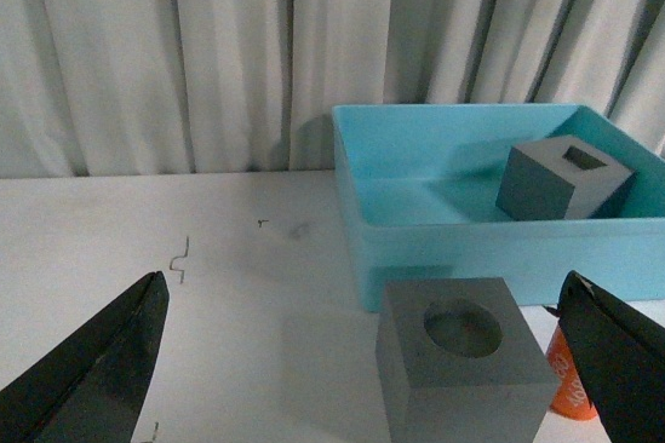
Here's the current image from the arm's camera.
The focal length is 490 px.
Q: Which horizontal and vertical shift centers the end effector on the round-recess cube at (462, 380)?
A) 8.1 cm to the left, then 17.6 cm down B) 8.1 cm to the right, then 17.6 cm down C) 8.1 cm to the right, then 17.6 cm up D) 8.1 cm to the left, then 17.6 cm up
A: B
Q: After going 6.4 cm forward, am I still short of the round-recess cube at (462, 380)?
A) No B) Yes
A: B
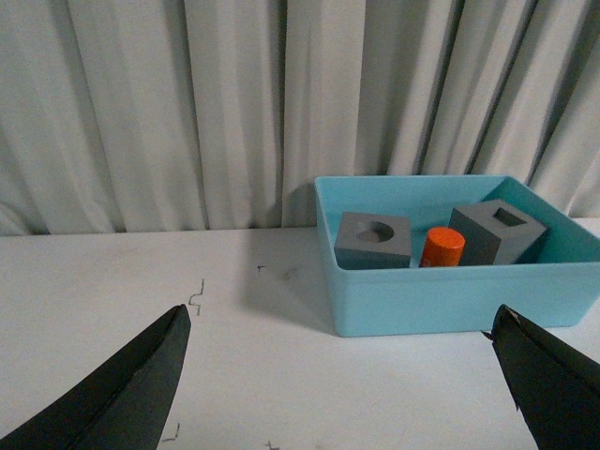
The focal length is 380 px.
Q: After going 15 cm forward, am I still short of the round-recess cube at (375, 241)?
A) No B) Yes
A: B
